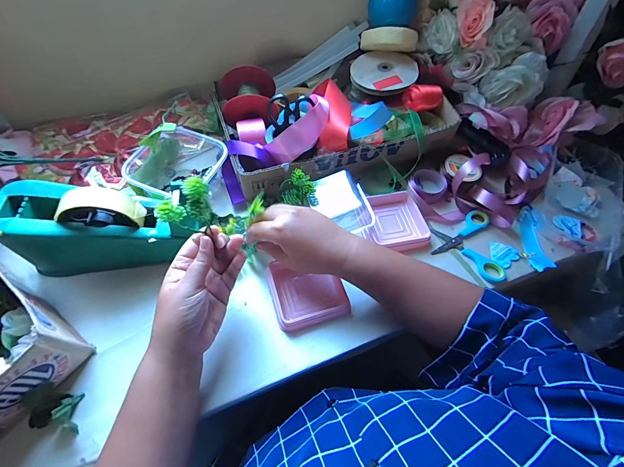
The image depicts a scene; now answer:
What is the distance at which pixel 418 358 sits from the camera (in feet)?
1.592

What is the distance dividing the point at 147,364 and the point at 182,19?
1.687ft

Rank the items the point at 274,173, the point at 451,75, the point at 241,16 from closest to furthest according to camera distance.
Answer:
the point at 274,173
the point at 241,16
the point at 451,75

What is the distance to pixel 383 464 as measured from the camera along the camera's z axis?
0.255 m

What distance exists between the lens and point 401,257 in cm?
35.0

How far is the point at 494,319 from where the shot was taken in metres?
0.334

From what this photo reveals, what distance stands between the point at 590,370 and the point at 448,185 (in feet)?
1.009

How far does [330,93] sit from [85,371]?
1.591ft

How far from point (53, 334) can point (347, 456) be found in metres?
0.298

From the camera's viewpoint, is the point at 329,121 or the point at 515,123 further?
the point at 515,123

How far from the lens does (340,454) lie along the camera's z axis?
0.891 ft

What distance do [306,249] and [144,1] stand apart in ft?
1.507

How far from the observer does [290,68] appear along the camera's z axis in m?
0.583

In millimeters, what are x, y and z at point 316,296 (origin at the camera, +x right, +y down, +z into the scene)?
(6, 82, 401)

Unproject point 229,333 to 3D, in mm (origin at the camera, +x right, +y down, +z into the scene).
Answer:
(-100, 122, 374)

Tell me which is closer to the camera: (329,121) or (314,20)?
(329,121)

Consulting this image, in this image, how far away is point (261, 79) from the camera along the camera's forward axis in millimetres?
516

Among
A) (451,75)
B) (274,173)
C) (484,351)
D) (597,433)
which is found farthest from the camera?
(451,75)

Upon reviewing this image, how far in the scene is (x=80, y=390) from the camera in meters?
0.334

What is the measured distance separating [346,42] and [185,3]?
0.278 meters

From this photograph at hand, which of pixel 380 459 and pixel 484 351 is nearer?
pixel 380 459

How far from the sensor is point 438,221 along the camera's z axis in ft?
1.532

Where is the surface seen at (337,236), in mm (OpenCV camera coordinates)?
(30, 3, 356)
